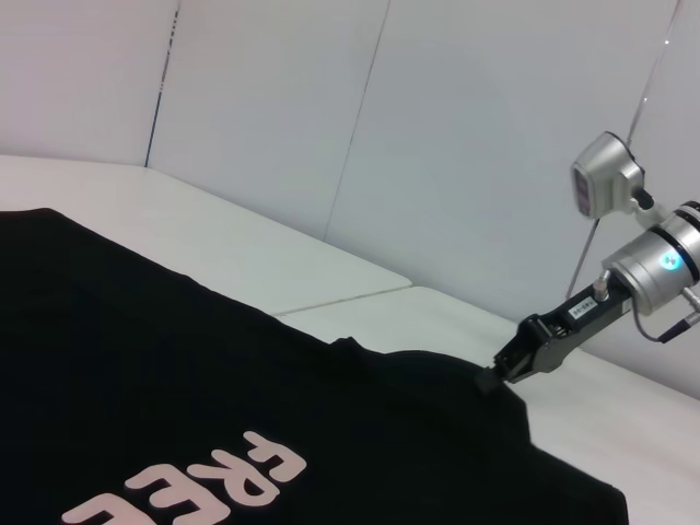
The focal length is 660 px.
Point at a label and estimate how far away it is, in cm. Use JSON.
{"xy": [586, 305], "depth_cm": 56.1}
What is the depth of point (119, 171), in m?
1.083
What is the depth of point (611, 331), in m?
0.848
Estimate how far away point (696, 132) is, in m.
0.781
